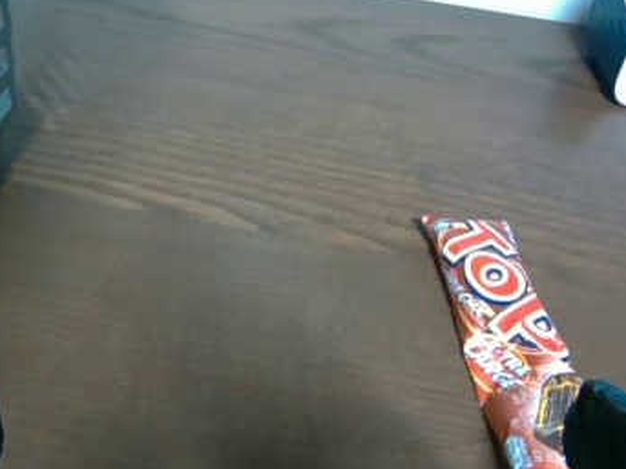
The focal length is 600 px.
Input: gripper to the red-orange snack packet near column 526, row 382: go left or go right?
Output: I'm going with right.
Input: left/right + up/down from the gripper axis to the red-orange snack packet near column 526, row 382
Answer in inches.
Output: It's 4.1 in right and 4.0 in down in the gripper's frame.
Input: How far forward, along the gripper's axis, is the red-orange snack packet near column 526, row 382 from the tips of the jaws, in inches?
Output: Approximately 4.6 in.
